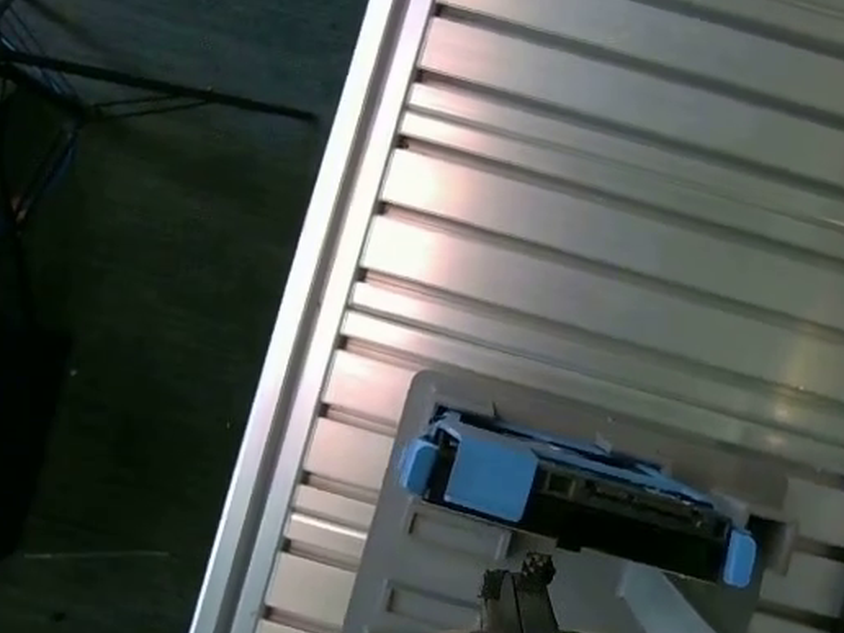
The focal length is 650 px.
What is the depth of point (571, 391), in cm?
36.6
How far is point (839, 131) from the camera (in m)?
0.368
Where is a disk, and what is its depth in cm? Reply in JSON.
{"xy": [581, 496], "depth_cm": 21.2}
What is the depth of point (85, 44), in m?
1.228
